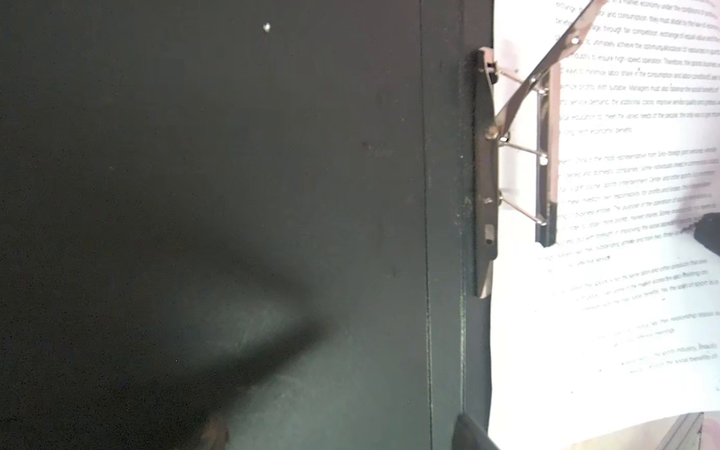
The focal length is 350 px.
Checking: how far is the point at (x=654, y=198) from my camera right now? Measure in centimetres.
21.5

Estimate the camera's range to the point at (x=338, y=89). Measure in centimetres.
10.7

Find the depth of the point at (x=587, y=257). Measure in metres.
0.198

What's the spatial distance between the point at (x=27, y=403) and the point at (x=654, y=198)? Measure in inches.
11.3

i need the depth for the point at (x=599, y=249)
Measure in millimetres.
201

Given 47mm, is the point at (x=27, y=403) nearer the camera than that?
No.

